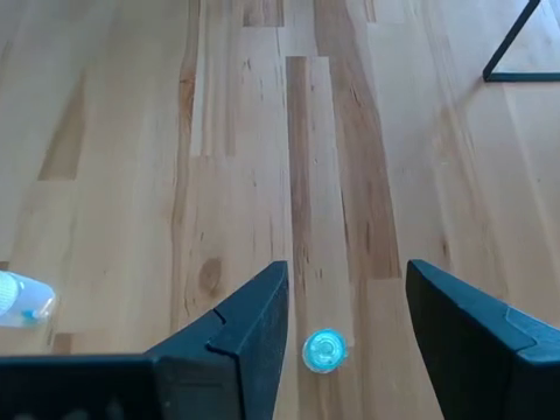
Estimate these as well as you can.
The point at (27, 90) appears at a camera distance of 37.6 cm.
From the lens, the point at (256, 309) is about 7.4 cm away.
From the point at (258, 379) to the point at (256, 309) it is 1.3 cm.
The camera depth at the point at (12, 222) is 32.7 cm.
The estimated depth of the point at (469, 231) from the camera is 31.5 cm.
From the viewpoint of this photo, the point at (26, 337) is 29.4 cm away.
